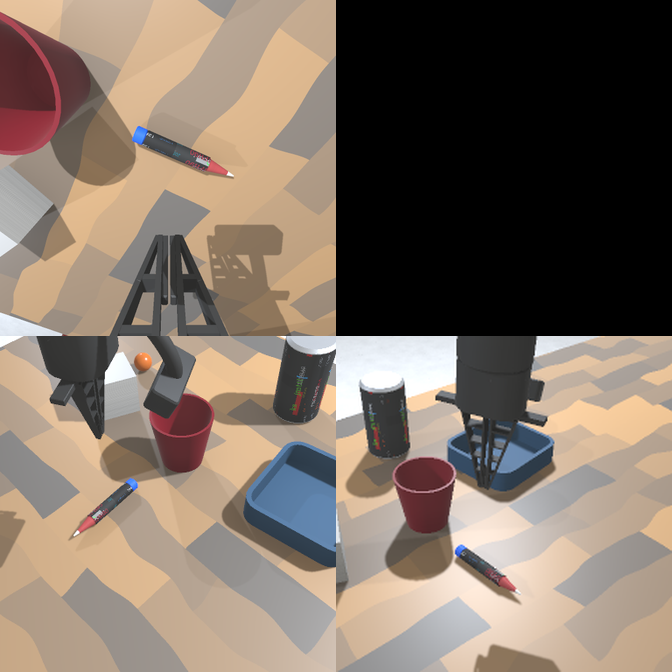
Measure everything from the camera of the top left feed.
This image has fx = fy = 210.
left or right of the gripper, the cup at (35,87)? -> Left, judging by the image.
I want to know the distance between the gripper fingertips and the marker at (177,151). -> 0.111 meters in a straight line.
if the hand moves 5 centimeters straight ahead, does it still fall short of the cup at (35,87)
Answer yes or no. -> Yes
